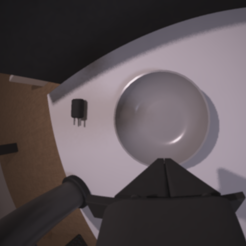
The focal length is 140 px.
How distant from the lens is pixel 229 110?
183 mm

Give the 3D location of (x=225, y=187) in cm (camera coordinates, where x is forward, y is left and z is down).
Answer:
(18.7, -17.2, 11.5)

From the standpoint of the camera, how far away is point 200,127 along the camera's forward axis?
189 millimetres

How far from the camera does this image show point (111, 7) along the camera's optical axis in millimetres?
205

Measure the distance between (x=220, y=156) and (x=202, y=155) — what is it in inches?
1.24

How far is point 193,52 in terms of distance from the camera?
0.672ft

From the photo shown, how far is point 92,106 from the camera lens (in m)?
0.301

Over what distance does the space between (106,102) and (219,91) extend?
206mm

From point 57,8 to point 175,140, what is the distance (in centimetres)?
30.1

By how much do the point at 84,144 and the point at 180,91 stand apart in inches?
8.97

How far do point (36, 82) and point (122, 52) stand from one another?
160.2cm

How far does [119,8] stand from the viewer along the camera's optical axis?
0.699ft

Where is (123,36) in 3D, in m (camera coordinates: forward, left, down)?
(0.304, 0.007, -0.205)

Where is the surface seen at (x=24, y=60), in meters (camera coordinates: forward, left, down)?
(0.267, 0.239, -0.141)

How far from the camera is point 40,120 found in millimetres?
1662

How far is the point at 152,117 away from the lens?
0.785 feet

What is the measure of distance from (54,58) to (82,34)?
98 millimetres

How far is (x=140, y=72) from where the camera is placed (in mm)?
250
